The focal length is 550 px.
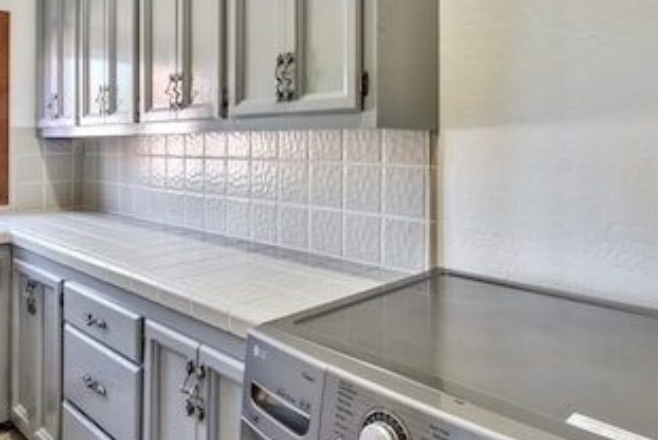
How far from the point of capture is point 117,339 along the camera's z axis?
5.48 ft

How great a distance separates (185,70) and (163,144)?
0.78 meters

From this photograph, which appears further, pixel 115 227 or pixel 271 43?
pixel 115 227

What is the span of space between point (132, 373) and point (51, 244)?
2.20ft

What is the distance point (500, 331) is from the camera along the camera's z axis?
1102 millimetres

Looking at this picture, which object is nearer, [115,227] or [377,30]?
[377,30]

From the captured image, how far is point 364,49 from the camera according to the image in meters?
1.29

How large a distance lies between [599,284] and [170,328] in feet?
3.41

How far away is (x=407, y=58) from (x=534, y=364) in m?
0.76

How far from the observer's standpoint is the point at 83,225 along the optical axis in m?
2.46

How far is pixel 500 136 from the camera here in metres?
1.41

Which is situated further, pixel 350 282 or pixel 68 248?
pixel 68 248

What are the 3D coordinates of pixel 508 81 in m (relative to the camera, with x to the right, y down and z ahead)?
(0.44, -0.35, 1.38)

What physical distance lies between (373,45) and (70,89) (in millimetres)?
1715

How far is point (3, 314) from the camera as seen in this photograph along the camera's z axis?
2.30 m

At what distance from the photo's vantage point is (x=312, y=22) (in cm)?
137

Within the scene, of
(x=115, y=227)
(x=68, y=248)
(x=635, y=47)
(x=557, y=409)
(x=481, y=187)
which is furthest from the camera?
(x=115, y=227)

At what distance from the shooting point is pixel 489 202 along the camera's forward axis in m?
1.45

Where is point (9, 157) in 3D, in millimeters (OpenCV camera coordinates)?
(-1637, -328, 2706)

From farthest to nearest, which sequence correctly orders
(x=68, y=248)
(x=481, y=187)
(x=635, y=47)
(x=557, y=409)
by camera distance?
(x=68, y=248)
(x=481, y=187)
(x=635, y=47)
(x=557, y=409)

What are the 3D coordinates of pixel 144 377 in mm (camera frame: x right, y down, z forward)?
(-514, 420, 1578)

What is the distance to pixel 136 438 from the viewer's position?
5.34 feet

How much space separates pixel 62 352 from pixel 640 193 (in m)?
1.82
